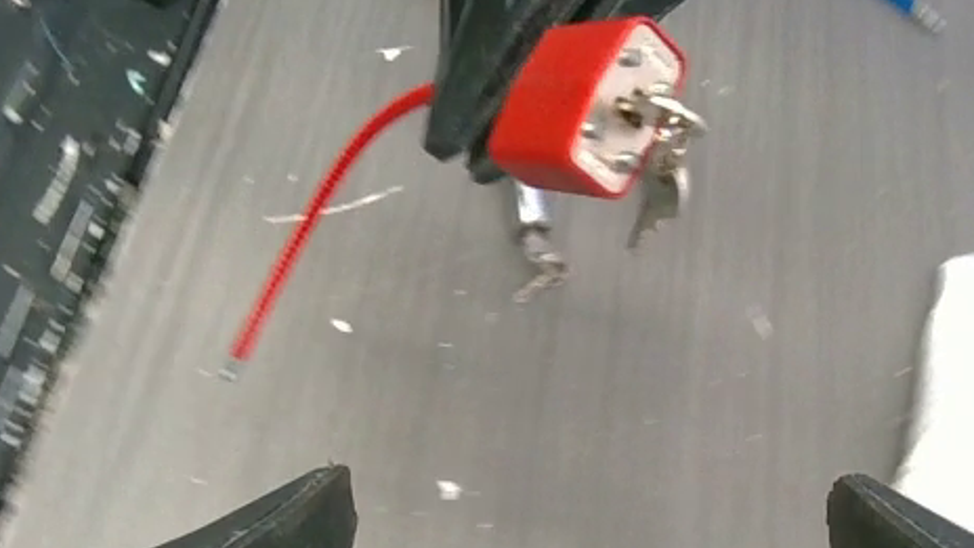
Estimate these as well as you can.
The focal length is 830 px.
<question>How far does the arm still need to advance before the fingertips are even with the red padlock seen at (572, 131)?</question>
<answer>5.6 cm</answer>
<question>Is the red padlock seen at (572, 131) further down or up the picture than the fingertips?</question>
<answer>up</answer>
